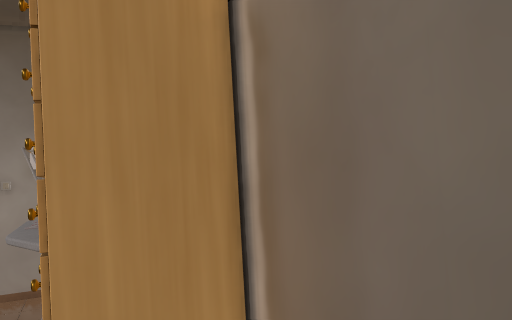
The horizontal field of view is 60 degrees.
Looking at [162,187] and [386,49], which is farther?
[162,187]

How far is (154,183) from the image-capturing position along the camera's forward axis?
634 millimetres

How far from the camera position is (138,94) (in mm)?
632

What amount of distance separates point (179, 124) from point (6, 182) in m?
4.162

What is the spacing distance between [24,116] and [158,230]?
4.204 meters

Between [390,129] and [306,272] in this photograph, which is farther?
[306,272]

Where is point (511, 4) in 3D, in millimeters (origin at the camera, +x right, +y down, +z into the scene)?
(151, -92, 260)

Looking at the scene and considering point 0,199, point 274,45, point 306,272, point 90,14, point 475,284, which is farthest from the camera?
point 0,199

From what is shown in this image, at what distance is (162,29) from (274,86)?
20.4cm

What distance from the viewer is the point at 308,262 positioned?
1.663ft

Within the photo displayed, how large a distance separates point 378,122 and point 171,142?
35.2cm

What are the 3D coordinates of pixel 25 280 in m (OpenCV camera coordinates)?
(-2.187, 1.143, 4.176)

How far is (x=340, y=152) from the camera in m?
0.435

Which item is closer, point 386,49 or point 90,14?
point 386,49

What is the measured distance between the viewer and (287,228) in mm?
554

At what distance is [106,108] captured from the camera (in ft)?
2.016

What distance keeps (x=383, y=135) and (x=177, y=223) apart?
36.8 centimetres

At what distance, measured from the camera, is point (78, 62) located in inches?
23.77

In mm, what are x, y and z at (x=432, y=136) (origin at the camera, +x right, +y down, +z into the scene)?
(129, -17, 322)

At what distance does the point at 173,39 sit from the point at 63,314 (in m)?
0.412

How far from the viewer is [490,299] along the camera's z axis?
0.282 m

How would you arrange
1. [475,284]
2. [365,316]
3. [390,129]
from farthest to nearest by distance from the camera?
[365,316], [390,129], [475,284]

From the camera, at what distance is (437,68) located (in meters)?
0.315
